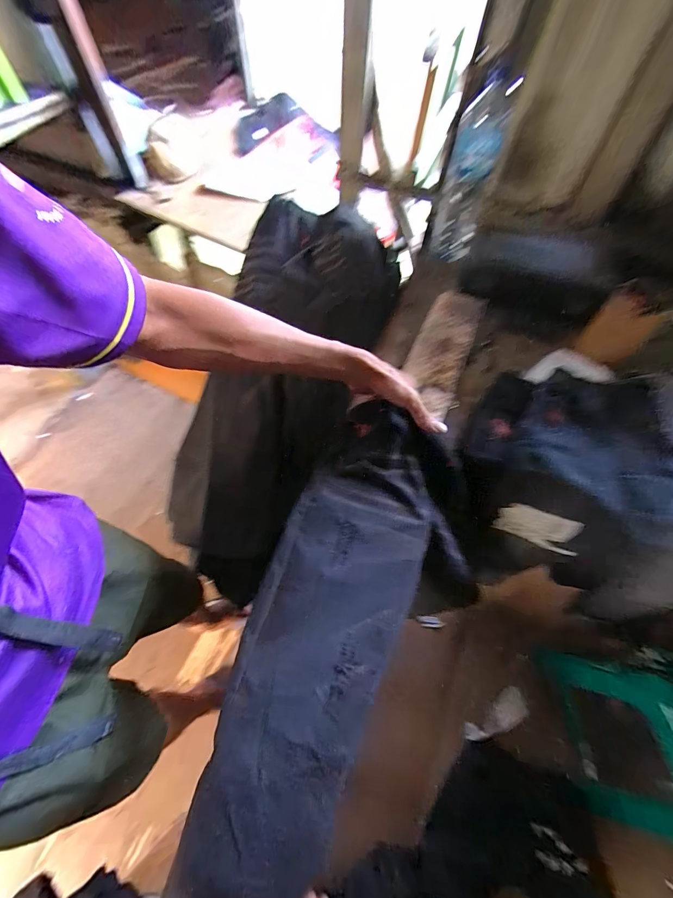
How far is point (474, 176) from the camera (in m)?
0.709
